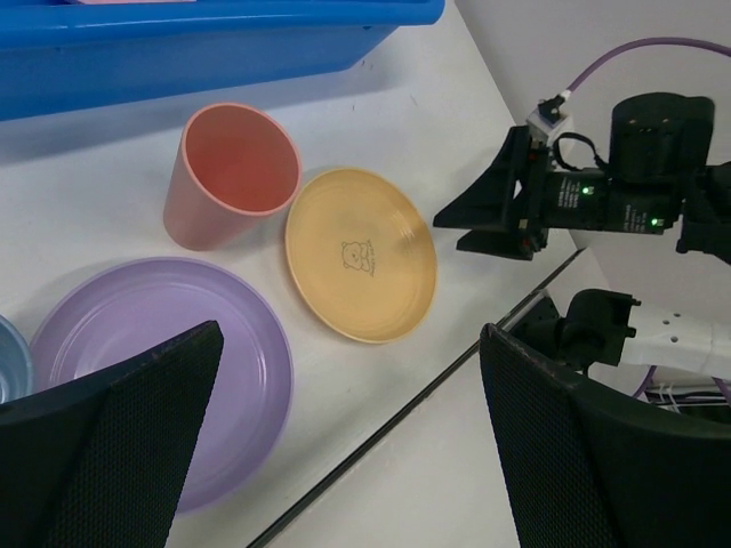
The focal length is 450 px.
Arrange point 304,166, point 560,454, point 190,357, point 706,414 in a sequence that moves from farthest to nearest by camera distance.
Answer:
point 706,414 → point 304,166 → point 190,357 → point 560,454

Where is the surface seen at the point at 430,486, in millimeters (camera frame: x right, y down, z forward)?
(70, 226, 483)

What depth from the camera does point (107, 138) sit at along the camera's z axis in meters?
0.386

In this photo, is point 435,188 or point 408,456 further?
point 435,188

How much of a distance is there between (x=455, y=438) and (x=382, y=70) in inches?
19.35

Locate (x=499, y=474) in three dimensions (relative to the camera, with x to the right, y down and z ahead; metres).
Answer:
(0.164, 0.240, 0.546)

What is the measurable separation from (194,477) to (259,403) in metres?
0.078

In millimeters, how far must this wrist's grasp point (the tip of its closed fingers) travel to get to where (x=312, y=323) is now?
311

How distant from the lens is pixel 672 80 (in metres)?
0.634

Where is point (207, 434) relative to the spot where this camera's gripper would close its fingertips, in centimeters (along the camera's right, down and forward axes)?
(-12.5, 11.3, 22.0)

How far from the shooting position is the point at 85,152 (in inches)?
14.69

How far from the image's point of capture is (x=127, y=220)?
37.9cm

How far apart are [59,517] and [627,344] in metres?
0.548

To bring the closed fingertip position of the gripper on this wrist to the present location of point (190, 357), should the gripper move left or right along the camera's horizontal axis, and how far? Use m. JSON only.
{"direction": "left", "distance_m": 0.041}

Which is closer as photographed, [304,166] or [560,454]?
[560,454]

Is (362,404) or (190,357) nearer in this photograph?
(190,357)

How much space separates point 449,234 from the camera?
61.2cm

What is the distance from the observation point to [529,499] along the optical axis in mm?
101

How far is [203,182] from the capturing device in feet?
1.286

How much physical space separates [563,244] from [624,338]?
0.313m

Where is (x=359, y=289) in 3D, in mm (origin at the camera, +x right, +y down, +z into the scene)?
(-7, 12, 498)

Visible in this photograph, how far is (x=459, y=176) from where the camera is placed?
2.156 ft

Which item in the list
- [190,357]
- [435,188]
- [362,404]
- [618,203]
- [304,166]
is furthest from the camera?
[435,188]

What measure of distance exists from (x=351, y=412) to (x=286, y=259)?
16.9 centimetres

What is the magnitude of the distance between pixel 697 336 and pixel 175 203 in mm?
524

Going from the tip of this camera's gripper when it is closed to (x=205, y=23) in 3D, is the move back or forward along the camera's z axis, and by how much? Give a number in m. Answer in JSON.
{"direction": "forward", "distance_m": 0.158}

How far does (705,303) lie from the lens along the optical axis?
0.719 m
